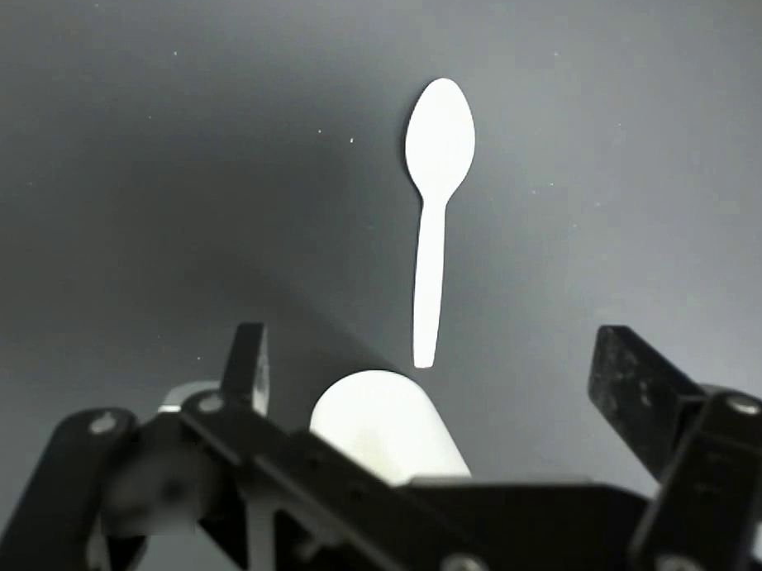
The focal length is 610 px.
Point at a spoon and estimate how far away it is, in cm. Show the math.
Location: (438, 153)
Edge pixels: (439, 78), (439, 325)
Size in the image = 325 - 78 = 247 px
True size ≈ 12.2 cm
Distance = focal length × true size / size in the image = 610 × 12.2 / 247 = 30.1 cm
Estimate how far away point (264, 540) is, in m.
0.098
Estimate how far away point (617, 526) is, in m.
0.088
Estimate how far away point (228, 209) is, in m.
0.288
